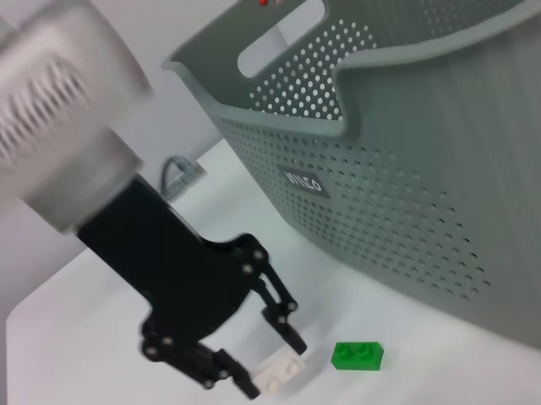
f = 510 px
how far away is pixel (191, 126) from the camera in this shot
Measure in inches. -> 31.4
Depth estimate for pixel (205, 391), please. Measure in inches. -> 15.5
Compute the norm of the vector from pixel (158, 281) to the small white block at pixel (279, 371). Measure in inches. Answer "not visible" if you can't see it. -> 4.3
